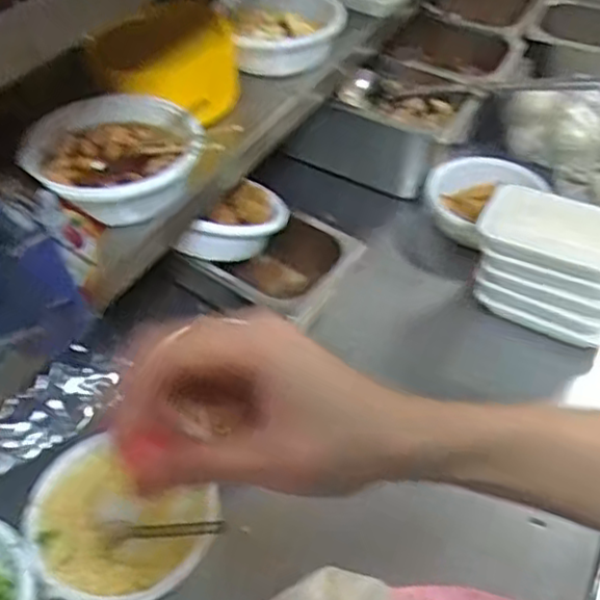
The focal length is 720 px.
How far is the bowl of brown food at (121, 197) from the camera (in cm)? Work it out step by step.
Opposite edges: (16, 153), (200, 152)
Actual size ≈ 18.1 cm
Size in the image = √((200 − 16)² + (153 − 152)²) = 184 px
Distance from the camera = focal length × actual size ÷ size in the image = 720 × 18.1 ÷ 184 = 70.8 cm
